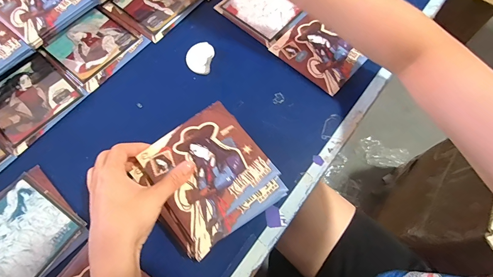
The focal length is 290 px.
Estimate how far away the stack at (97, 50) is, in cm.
43.1
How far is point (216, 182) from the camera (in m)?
0.325
